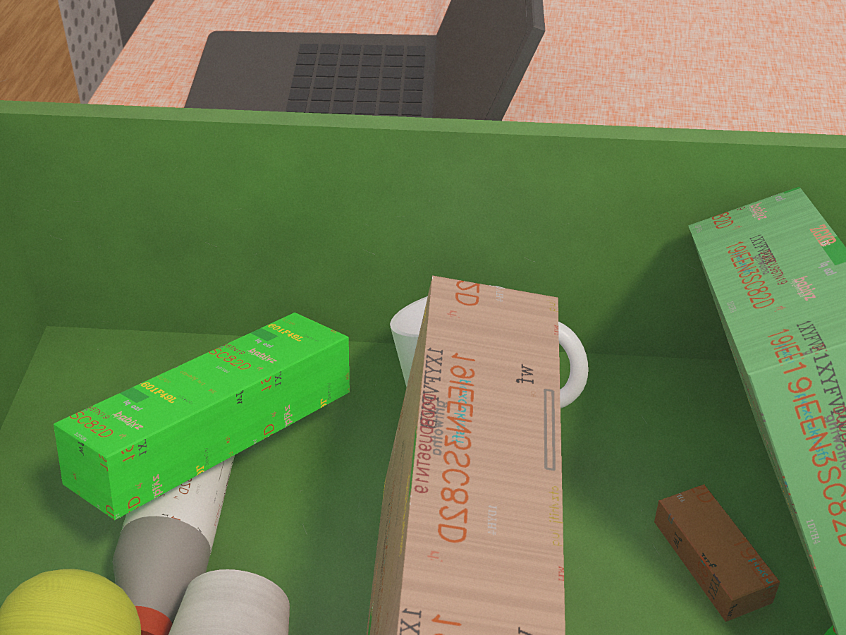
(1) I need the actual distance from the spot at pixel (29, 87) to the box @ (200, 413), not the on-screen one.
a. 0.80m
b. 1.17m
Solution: a
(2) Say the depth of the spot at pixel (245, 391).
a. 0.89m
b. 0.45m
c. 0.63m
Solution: c
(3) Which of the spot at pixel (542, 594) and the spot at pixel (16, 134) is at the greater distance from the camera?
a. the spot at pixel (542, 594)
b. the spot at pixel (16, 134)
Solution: b
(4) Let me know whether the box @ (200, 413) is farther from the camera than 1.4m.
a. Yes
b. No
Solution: b
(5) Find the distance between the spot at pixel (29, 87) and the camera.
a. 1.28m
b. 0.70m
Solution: a
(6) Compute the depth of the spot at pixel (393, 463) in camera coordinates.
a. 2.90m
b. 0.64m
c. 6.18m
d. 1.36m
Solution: b
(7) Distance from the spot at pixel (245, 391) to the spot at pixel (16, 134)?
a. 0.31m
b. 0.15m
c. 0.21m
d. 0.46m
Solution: c
